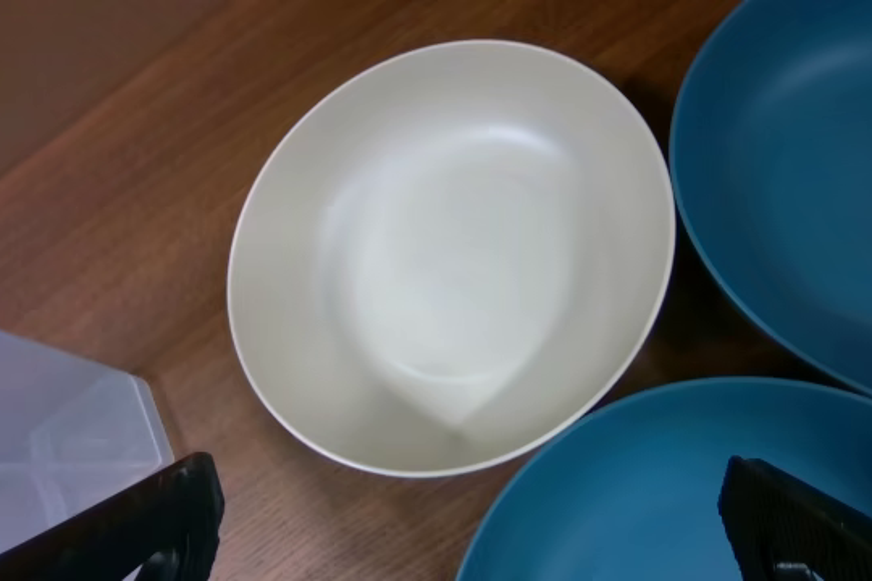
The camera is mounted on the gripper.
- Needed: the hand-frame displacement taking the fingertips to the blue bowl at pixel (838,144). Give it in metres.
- Right 0.164 m, up 0.032 m and forward 0.178 m.
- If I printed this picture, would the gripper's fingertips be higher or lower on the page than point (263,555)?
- Higher.
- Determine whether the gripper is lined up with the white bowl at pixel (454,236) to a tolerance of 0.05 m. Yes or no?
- Yes.
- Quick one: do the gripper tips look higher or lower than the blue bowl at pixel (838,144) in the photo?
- Lower.
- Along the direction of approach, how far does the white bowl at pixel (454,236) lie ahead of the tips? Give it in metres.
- Around 0.192 m.
